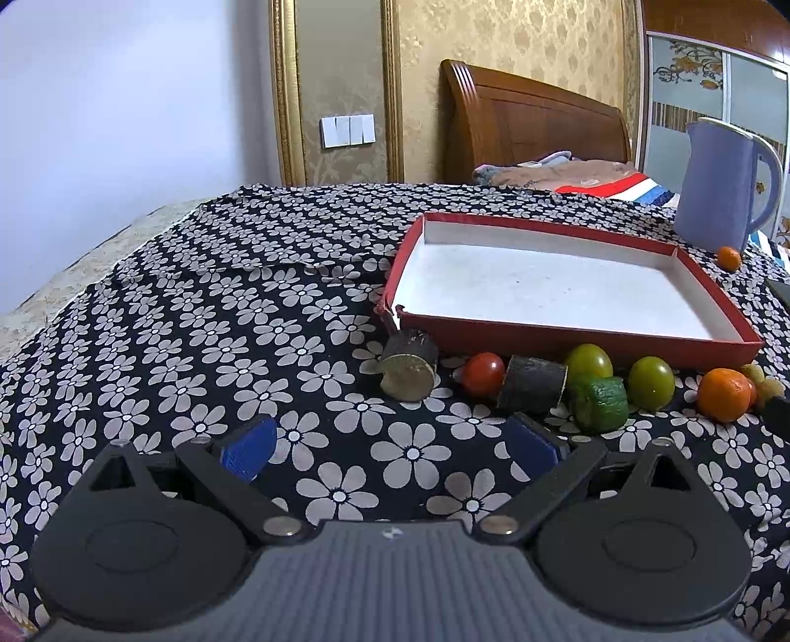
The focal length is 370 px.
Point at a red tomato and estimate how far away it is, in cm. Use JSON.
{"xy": [484, 373], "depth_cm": 21.0}
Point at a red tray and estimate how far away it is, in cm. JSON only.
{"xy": [568, 340], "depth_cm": 21.9}
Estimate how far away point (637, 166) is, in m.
2.53
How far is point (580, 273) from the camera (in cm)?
34.4
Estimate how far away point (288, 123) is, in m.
0.84
